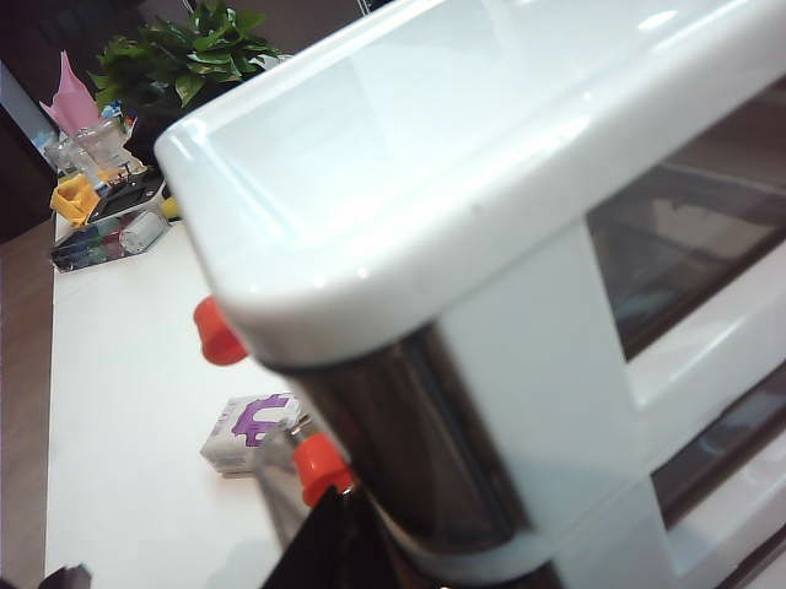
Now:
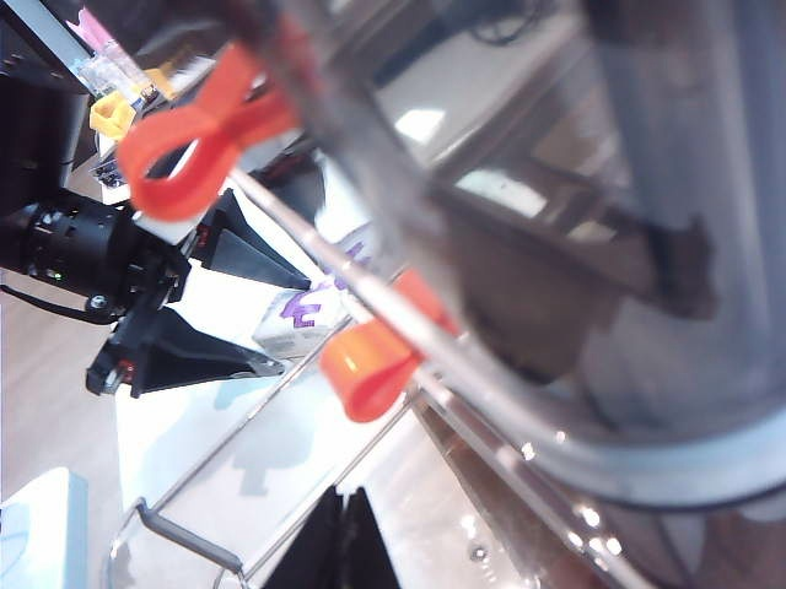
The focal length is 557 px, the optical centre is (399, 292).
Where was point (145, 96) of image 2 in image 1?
[112, 184]
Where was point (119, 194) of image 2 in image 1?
[72, 279]
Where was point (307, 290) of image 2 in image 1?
[261, 402]
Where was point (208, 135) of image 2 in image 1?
moved
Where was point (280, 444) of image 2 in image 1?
[220, 568]
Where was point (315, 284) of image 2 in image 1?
[270, 399]
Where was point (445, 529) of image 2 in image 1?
out of view
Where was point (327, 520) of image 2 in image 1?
on the gripper
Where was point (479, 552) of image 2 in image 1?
out of view
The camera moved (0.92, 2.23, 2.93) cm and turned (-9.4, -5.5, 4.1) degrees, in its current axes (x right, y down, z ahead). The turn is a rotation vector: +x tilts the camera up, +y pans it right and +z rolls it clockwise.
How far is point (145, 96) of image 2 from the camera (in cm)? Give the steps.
Same point in image 1: (112, 184)
Lens distortion: small
Without the rotation = (112, 184) rotated by (9.4, 5.5, -4.1) degrees = (156, 112)
Shift in y = 112 - 96 = 16 px
Pixels from centre = 112 - 292 = -180 px
Depth = (focal length * move down - pixels from centre * move ahead) / shift = (557 * 2.23 - (-180) * 2.93) / 16 = (1242.11 - (-527.4)) / 16 = 1769.51 / 16 = 110.6 cm
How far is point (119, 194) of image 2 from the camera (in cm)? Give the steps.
Same point in image 1: (72, 279)
Lens distortion: small
Without the rotation = (72, 279) rotated by (9.4, 5.5, -4.1) degrees = (133, 210)
Shift in y = 210 - 194 = 16 px
Pixels from centre = 210 - 292 = -82 px
Depth = (focal length * move down - pixels from centre * move ahead) / shift = (557 * 2.23 - (-82) * 2.93) / 16 = (1242.11 - (-240.26)) / 16 = 1482.37 / 16 = 92.6 cm
